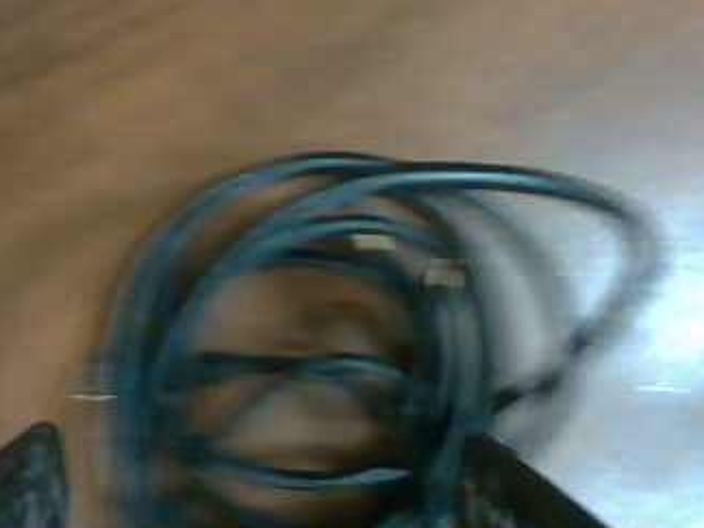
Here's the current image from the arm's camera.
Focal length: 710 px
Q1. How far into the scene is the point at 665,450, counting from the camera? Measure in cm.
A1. 26.9

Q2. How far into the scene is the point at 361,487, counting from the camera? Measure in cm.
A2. 23.5

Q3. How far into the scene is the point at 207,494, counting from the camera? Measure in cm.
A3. 22.1

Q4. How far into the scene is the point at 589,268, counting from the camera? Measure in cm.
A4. 27.3

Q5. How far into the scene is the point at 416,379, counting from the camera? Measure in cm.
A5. 24.5

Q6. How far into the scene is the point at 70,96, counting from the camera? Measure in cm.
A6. 22.7

